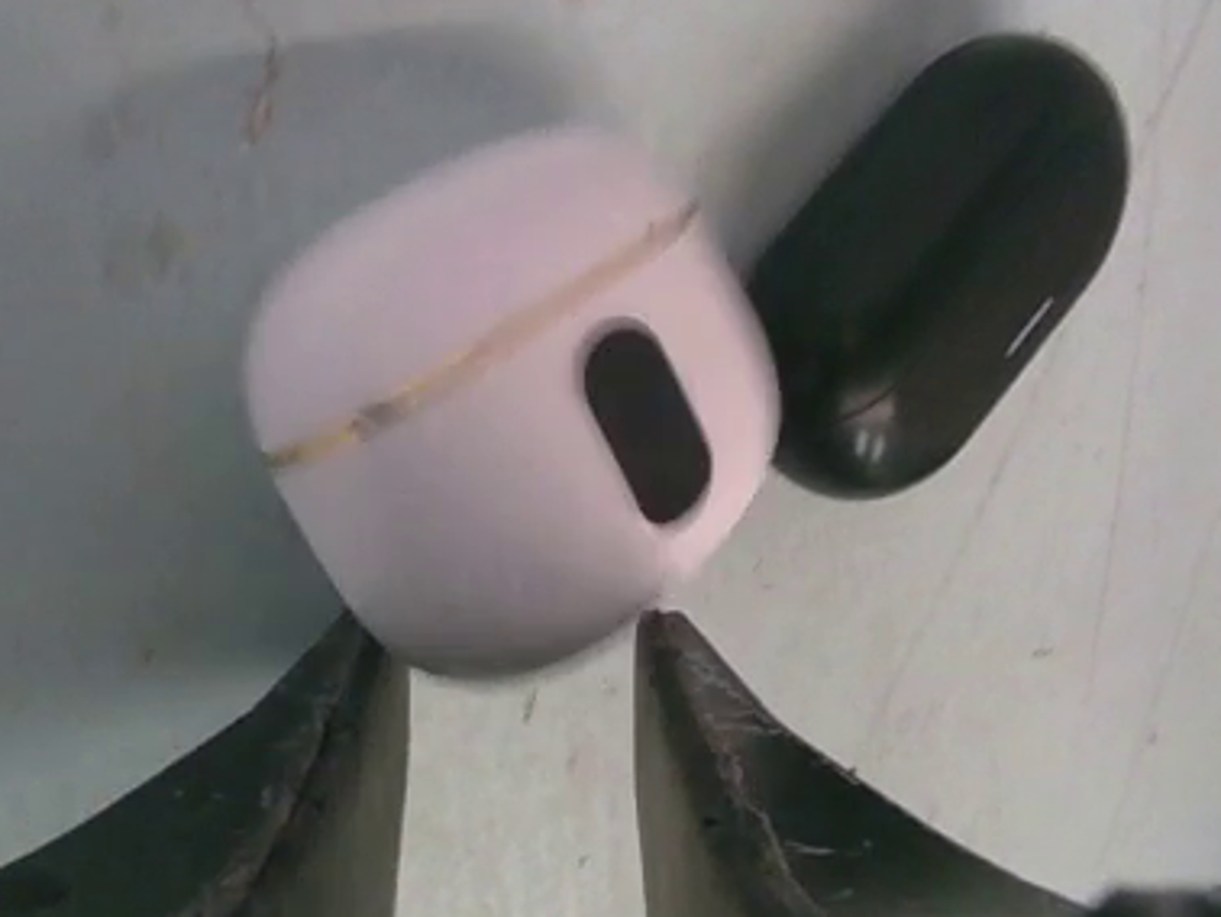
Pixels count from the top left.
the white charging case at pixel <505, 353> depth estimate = 11.7 cm
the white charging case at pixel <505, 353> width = 4.7 cm
